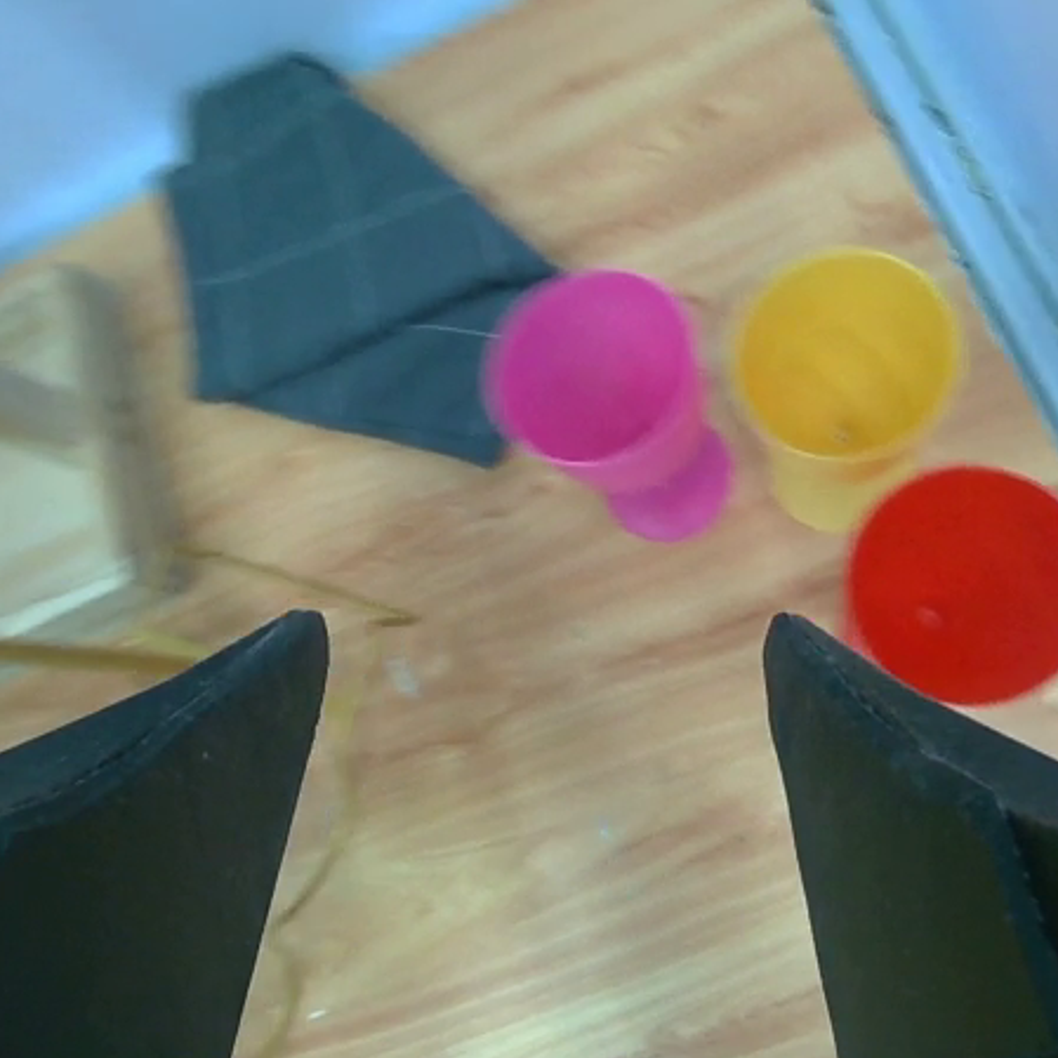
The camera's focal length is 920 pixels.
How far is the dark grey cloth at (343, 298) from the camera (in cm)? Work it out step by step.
True span ≈ 20.3 cm
Edges: (315, 422), (385, 122)
Span in the image = √((385 − 315)² + (422 − 122)²) = 308 px
Distance = focal length × true span ÷ span in the image = 920 × 20.3 ÷ 308 = 60.6 cm
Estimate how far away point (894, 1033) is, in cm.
9.2
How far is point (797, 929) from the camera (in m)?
0.448
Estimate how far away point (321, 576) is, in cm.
56.0
